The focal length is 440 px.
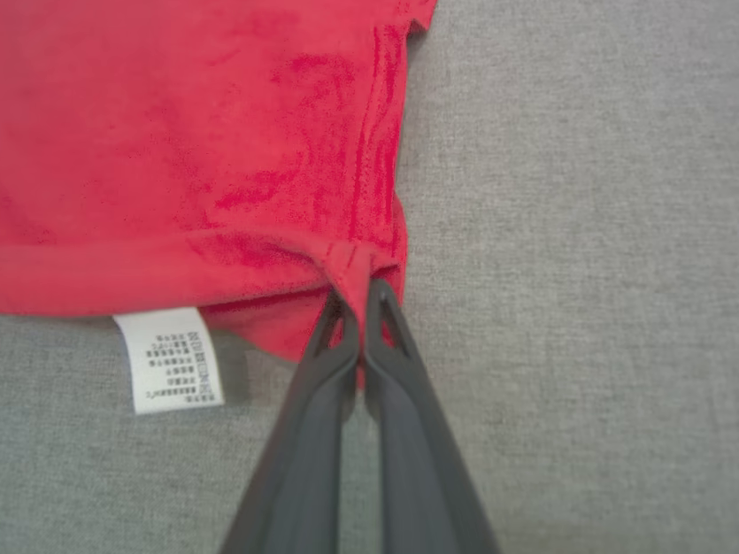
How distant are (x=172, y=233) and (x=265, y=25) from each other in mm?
110

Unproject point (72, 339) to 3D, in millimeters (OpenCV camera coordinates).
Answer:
(-110, 23, 157)

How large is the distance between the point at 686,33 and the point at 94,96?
268 millimetres

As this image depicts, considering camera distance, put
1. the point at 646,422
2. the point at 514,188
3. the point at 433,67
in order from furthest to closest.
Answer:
the point at 433,67 → the point at 514,188 → the point at 646,422

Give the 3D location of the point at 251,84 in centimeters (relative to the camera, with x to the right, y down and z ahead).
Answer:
(-5.2, -8.5, 18.5)

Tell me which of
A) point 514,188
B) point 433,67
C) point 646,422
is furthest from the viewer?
point 433,67

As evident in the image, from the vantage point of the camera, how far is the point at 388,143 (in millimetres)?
162

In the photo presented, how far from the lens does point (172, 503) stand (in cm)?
13.7

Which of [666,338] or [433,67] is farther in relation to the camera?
[433,67]

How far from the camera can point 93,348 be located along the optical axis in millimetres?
155

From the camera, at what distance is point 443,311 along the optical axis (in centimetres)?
14.7

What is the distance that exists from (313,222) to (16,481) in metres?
0.137

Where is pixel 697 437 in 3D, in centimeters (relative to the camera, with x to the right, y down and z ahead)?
(9.9, 4.8, 12.8)

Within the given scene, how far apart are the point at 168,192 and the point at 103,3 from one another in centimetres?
13.8

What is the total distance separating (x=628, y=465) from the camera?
0.128 metres

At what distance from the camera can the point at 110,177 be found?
0.176m

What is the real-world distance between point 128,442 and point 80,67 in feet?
0.586

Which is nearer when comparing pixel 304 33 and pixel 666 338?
pixel 666 338

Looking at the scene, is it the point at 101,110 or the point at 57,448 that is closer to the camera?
the point at 57,448

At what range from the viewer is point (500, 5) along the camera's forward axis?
0.640 feet

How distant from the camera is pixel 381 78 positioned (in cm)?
17.2

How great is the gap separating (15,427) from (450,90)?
20.9 centimetres

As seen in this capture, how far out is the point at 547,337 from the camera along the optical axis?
0.463 feet
